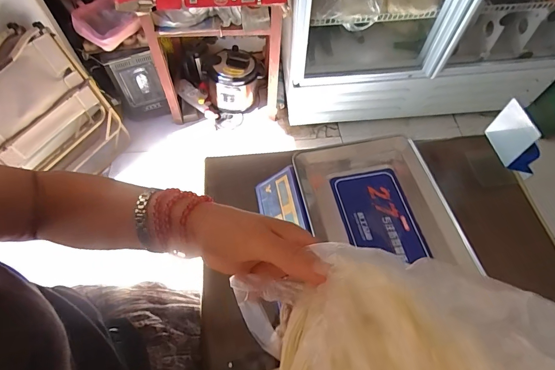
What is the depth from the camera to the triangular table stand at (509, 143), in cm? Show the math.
Edge pixels: (494, 118), (533, 173)
Physical size across the line of sight: about 13.2 cm
Size in the image = sqrt((533 - 494)^2 + (173 - 118)^2) = 67 px
Focal length: about 340 px
Distance from the camera = focal length * physical size / size in the image = 340 * 13.2 / 67 = 67.0 cm
